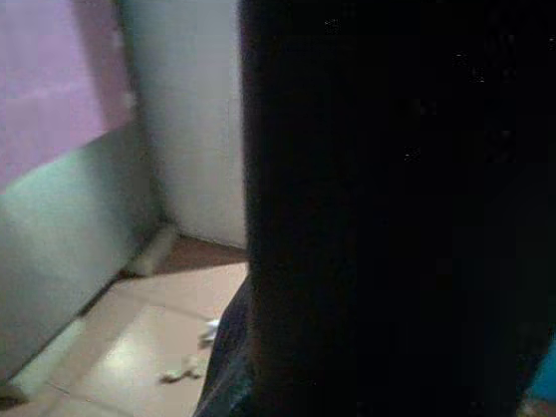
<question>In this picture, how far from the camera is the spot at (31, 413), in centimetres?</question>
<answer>87.2 centimetres</answer>
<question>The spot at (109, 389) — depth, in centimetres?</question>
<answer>91.2 centimetres</answer>
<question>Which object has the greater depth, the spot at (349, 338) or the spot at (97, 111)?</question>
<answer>the spot at (97, 111)</answer>
